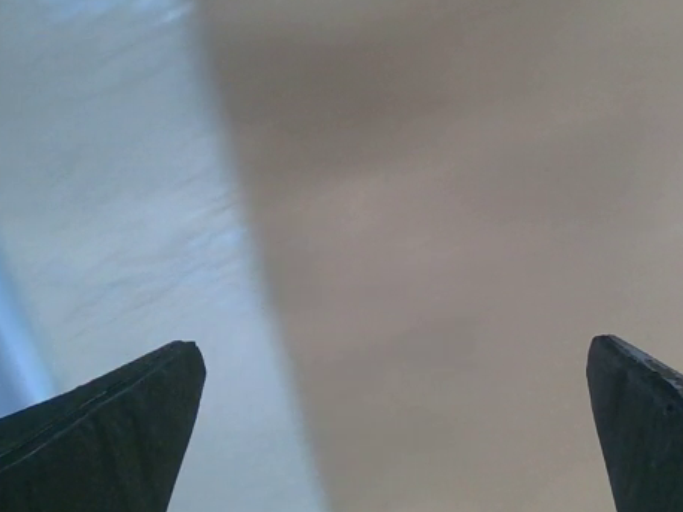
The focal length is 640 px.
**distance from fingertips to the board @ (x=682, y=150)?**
14.3 centimeters.

